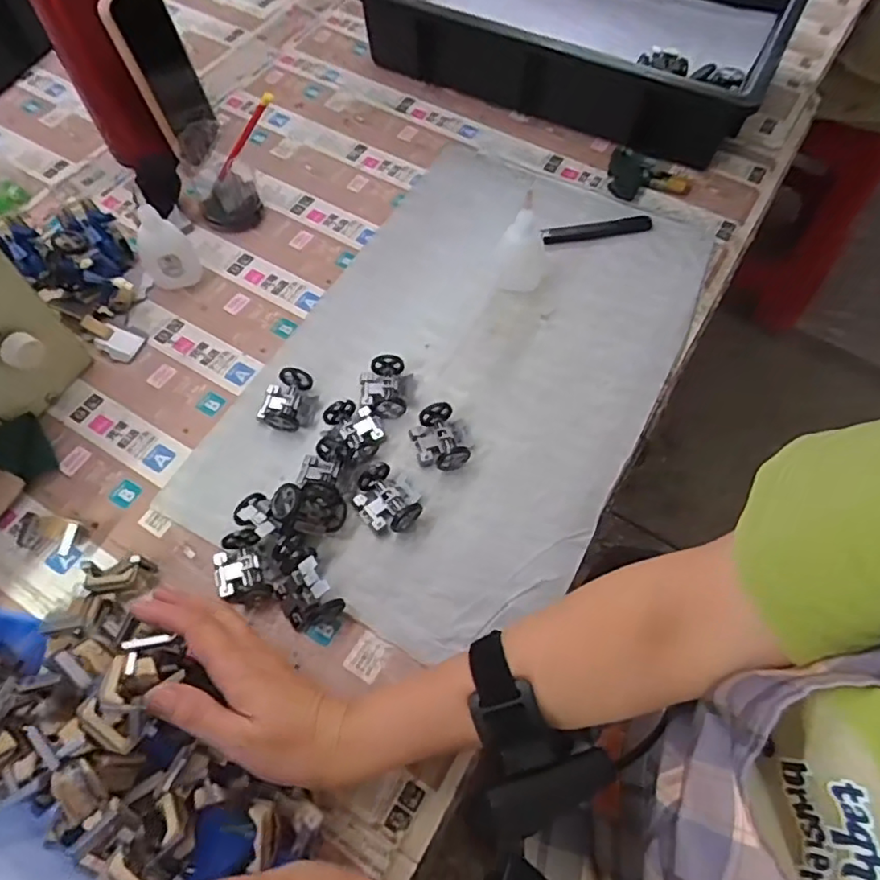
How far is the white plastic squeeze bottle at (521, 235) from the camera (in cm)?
53.4
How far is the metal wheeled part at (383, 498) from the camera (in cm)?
44.7
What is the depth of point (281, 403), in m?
0.48
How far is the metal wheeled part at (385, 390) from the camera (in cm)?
49.8
